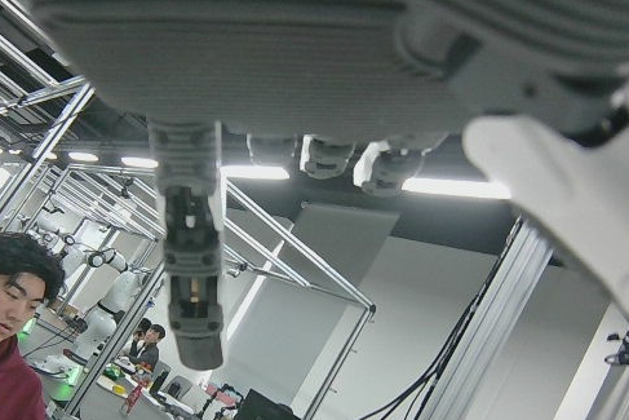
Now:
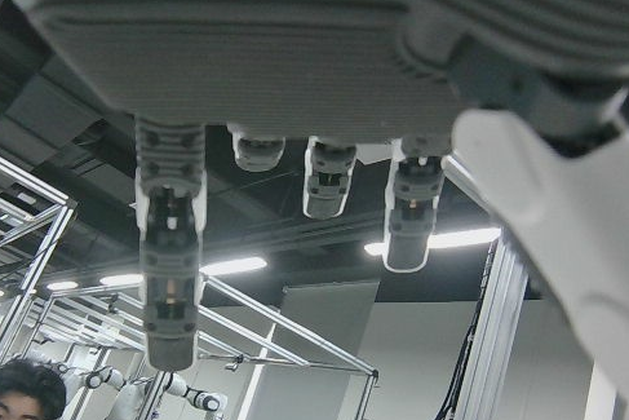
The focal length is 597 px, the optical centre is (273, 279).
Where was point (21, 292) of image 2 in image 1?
[32, 161]
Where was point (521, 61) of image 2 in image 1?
on the gripper
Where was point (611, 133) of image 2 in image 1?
on the gripper
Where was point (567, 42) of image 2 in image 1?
on the gripper
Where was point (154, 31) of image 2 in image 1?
on the gripper
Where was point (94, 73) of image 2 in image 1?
on the gripper
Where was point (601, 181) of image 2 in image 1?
moved
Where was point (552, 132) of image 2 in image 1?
on the gripper
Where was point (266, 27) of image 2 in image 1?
on the gripper
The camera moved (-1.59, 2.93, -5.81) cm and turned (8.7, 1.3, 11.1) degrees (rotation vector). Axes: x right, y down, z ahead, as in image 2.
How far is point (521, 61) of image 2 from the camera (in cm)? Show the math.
Same point in image 1: it moves with the camera, so can't triangulate
Depth by eye ≈ 7.7 cm
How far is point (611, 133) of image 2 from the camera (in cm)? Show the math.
Same point in image 1: it moves with the camera, so can't triangulate
Depth by eye ≈ 7.8 cm
